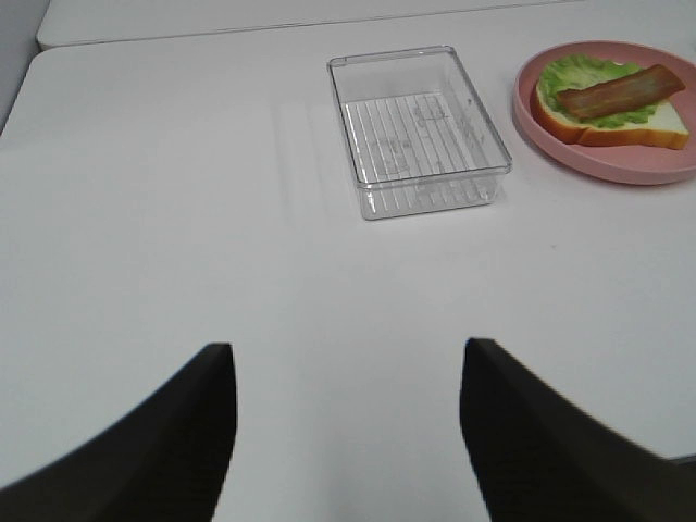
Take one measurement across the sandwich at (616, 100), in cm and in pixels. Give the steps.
Real span ≈ 13.2 cm
Opposite edges: (531, 98), (670, 102)
Span in the image = √((670 - 531)² + (102 - 98)²) = 139 px
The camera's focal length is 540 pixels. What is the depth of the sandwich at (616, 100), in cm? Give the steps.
Depth = focal length · real span / span in the image = 540 · 13.2 / 139 = 51.3 cm
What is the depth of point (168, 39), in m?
0.67
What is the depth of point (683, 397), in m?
0.37
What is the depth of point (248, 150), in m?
0.54
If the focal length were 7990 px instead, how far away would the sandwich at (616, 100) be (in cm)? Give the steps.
Depth = focal length · real span / span in the image = 7990 · 13.2 / 139 = 758.8 cm
